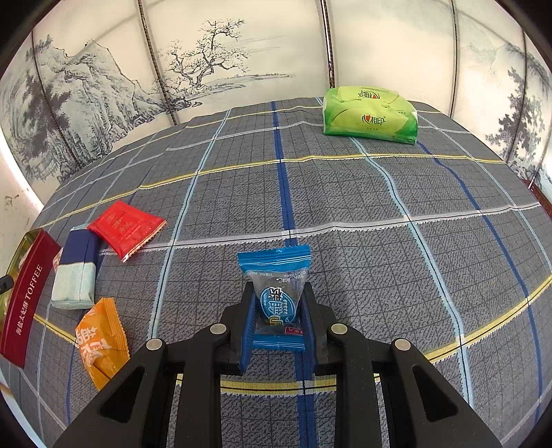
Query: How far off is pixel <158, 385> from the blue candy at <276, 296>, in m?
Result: 0.072 m
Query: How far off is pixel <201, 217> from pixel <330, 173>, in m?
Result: 0.135 m
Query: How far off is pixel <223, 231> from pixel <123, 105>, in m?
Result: 0.678 m
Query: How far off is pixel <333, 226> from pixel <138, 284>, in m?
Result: 0.168 m
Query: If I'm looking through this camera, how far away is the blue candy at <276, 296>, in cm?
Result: It's roughly 10.6 cm from the lens.
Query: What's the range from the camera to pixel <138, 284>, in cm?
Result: It's 14.9 cm away.
